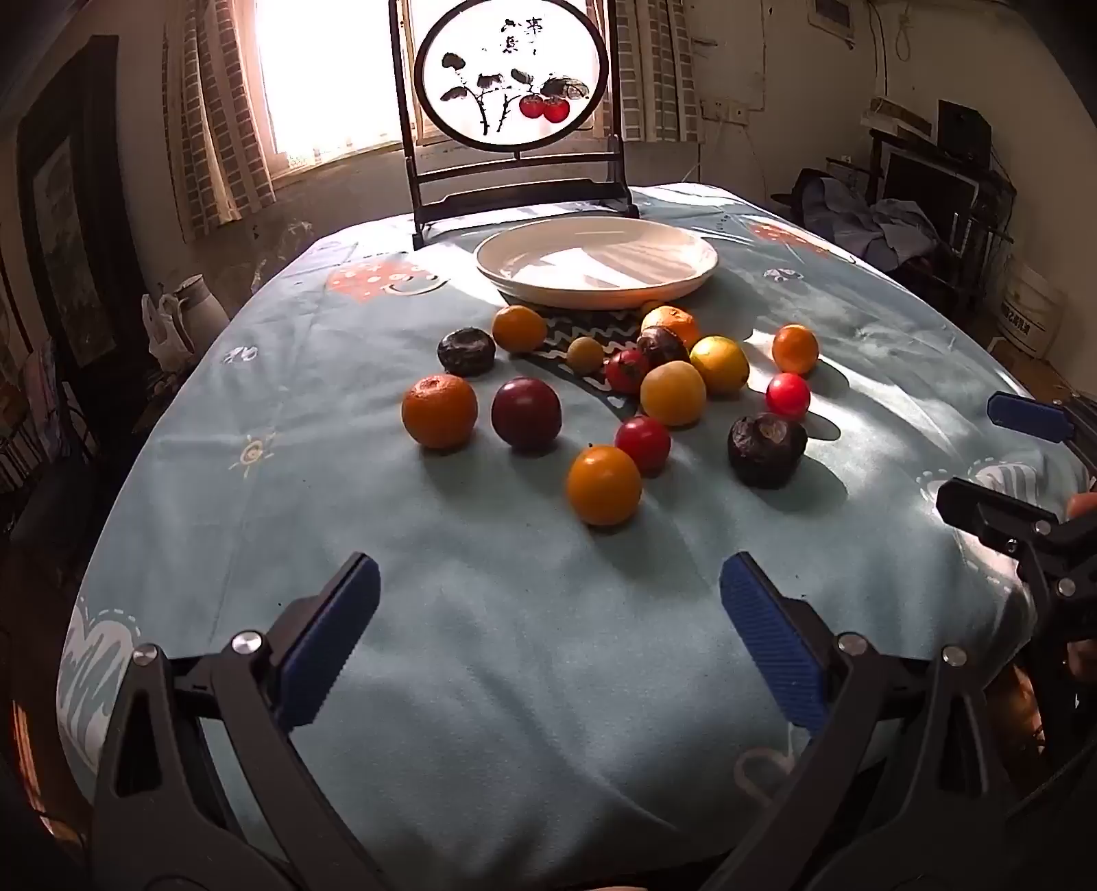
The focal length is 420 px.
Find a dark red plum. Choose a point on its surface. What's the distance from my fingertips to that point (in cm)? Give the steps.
Where the fingertips would meet: pixel (548, 544), depth ≈ 13.1 cm
Dark red plum: pixel (526, 413), depth ≈ 22.6 cm
Forward = object depth − fingertip depth = 22.6 − 13.1 = 9.5 cm
Right of the fingertips ≈ -1.1 cm
Down from the fingertips ≈ -4.6 cm
Straight-line distance = √(forward² + right² + down²) = √(9.5² + (-1.1)² + (-4.6)²) = 10.6 cm
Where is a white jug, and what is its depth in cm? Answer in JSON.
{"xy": [196, 309], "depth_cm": 73.6}
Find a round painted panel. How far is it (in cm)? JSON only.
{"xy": [511, 72], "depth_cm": 47.5}
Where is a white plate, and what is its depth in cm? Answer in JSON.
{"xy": [597, 262], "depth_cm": 44.6}
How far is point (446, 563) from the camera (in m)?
0.19
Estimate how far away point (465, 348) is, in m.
0.30
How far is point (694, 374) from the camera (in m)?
0.23
